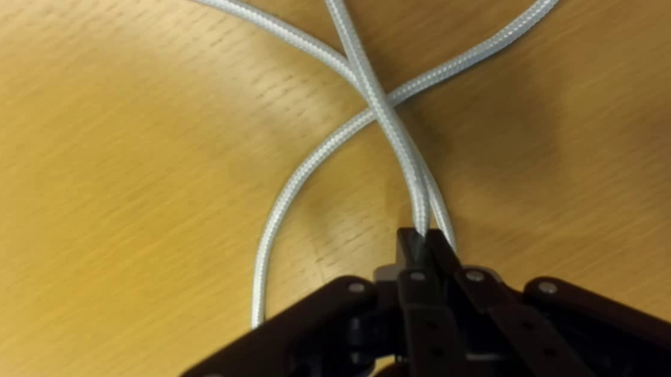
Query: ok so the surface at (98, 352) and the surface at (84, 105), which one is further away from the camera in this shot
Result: The surface at (98, 352) is farther.
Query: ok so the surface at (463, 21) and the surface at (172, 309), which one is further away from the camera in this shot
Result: The surface at (172, 309) is farther.
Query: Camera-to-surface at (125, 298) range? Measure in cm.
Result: It's roughly 21.9 centimeters from the lens.
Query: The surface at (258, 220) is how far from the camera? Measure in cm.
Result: Somewhere near 20.6 centimeters.
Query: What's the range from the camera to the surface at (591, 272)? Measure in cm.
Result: Roughly 21.3 centimeters from the viewpoint.
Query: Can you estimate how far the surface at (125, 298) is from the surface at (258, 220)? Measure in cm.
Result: Best guess: 8.1 centimeters.
